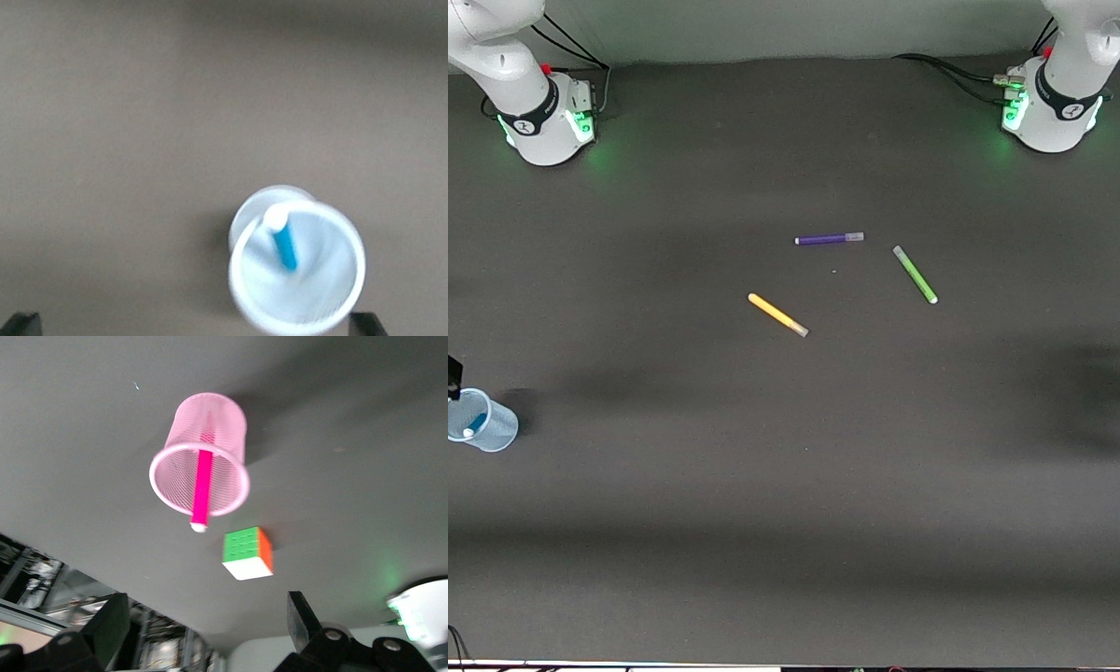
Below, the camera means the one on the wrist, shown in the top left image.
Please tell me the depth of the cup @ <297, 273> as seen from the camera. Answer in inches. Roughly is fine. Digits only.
17
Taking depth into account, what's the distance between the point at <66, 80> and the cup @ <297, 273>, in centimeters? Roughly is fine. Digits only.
25
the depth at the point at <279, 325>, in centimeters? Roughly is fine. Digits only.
36
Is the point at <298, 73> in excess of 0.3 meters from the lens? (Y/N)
Y.
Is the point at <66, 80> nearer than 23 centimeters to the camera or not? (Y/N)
N.
